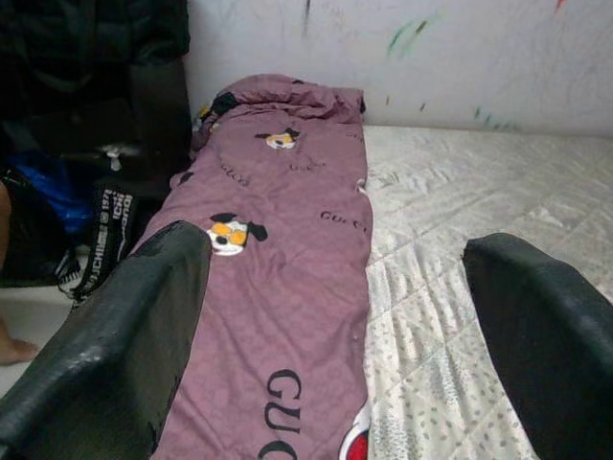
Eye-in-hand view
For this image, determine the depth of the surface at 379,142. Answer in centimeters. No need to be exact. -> Approximately 121 cm.
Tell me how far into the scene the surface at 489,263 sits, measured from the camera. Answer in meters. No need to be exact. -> 0.09 m from the camera.
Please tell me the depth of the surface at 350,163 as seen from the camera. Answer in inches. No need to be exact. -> Somewhere near 40 in.
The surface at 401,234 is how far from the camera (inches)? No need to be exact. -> Somewhere near 31 in.
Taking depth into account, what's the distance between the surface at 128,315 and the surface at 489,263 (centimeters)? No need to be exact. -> Best guess: 8 cm.
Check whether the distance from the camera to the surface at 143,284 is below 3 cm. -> No
